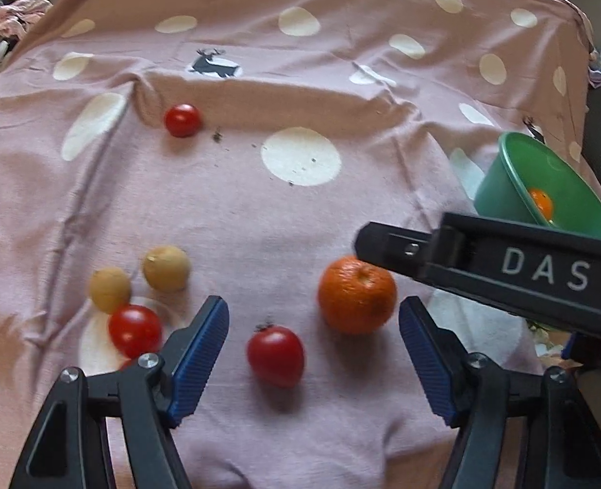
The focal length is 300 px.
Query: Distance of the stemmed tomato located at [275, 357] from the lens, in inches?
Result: I'd say 5.0 in.
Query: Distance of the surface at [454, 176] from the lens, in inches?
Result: I'd say 8.5 in.
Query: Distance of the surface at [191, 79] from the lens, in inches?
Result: I'd say 8.6 in.
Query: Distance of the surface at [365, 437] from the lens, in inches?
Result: I'd say 4.2 in.
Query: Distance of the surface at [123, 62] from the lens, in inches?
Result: I'd say 9.4 in.
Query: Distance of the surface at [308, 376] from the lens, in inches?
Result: I'd say 5.7 in.
